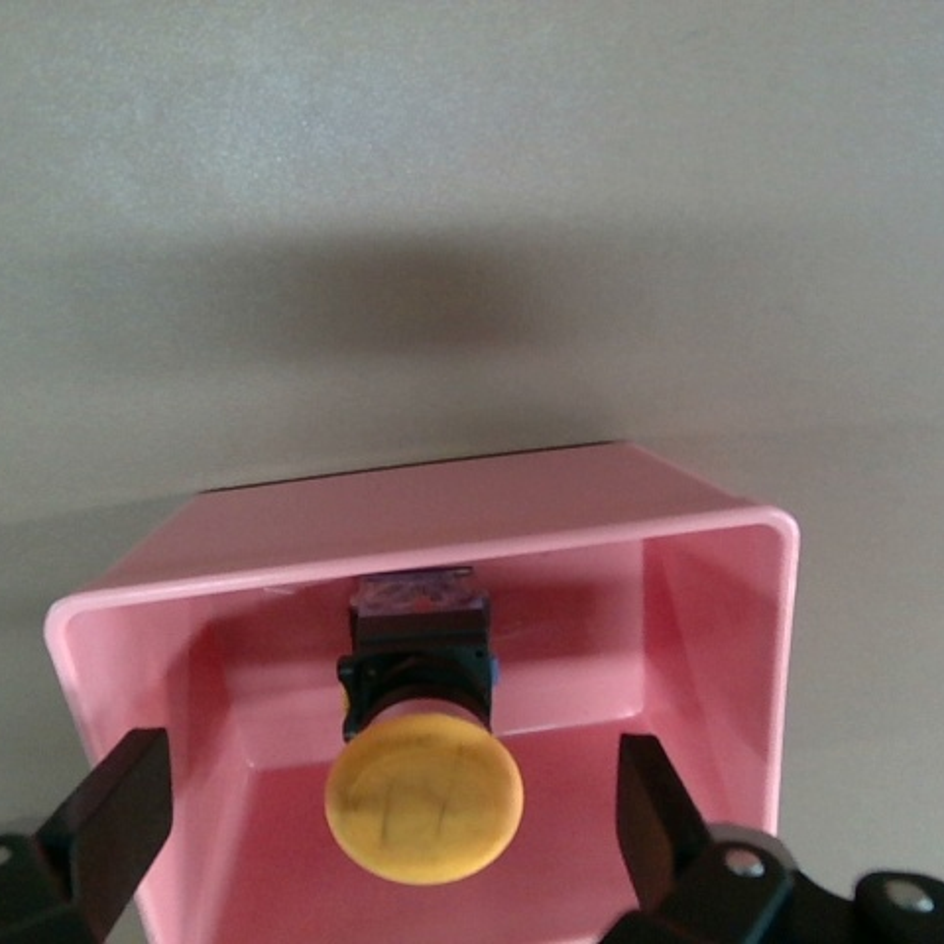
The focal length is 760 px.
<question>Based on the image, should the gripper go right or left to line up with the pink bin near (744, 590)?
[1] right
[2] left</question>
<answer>1</answer>
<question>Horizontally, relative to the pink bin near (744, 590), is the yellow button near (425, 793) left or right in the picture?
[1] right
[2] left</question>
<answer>2</answer>
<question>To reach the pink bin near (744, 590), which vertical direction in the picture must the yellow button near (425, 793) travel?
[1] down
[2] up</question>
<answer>2</answer>
